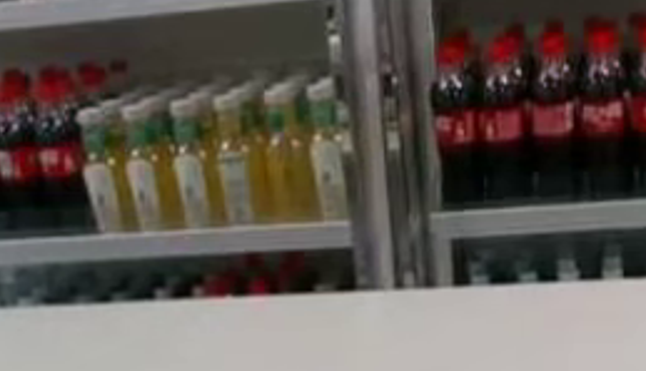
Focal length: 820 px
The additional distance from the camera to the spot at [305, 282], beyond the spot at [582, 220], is 11.4 in.
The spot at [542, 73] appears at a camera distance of 44.3 in.
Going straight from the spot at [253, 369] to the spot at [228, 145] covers 28.8 in.
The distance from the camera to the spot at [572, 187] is 44.9 in.
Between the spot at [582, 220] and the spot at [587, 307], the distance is 22.0 in.
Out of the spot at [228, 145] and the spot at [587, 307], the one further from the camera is the spot at [228, 145].
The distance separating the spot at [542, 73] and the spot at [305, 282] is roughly 21.2 in.
